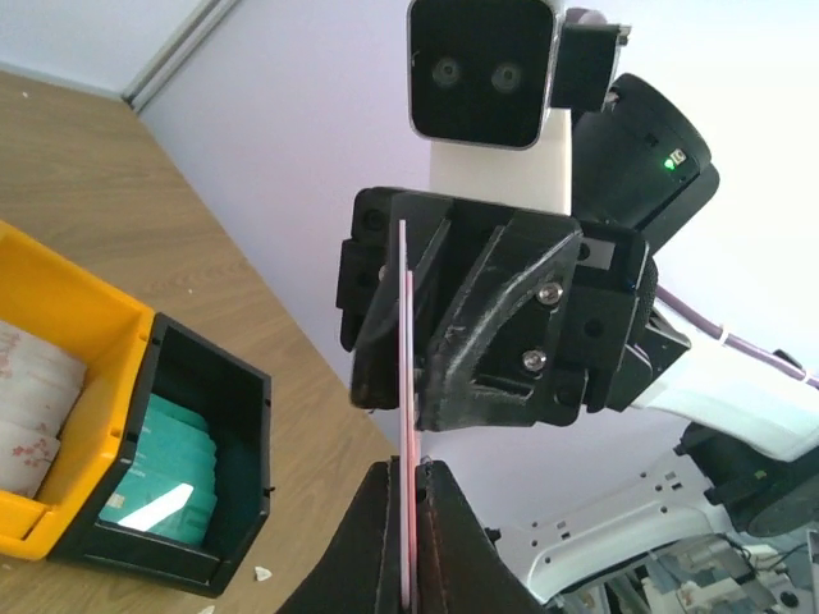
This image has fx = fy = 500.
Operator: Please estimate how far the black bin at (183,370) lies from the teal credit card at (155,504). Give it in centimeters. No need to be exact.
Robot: around 12 cm
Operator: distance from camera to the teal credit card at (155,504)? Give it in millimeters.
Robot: around 365 mm
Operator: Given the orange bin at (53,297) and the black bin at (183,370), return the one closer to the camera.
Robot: the orange bin
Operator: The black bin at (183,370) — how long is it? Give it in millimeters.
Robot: around 181 mm
